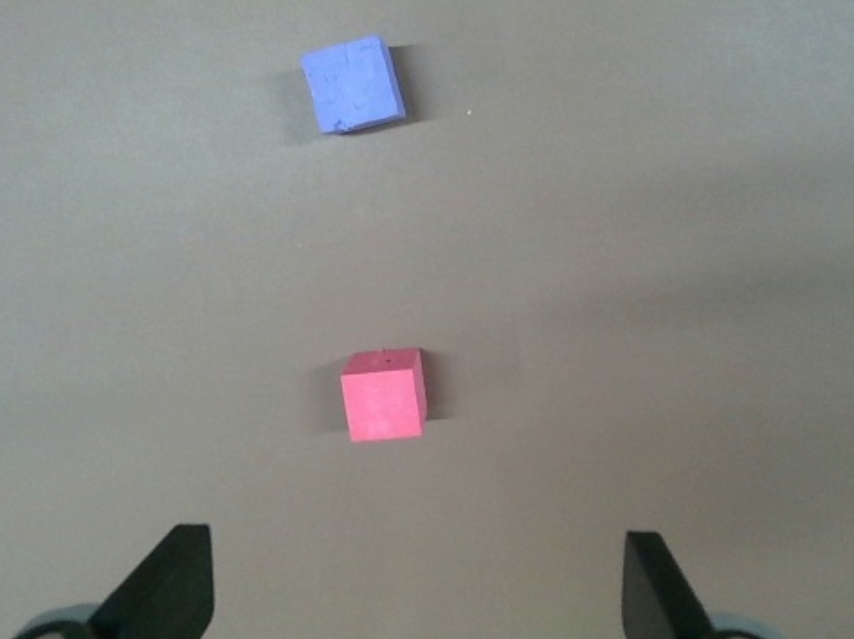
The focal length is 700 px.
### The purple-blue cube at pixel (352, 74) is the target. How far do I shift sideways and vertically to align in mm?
72 millimeters to the left, 202 millimeters up

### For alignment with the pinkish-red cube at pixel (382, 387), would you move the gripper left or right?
Left

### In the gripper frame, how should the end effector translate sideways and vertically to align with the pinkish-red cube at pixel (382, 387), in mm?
56 millimeters to the left, 40 millimeters down

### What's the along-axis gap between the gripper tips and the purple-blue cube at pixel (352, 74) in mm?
369 millimeters

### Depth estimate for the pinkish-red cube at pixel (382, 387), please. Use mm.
571 millimeters

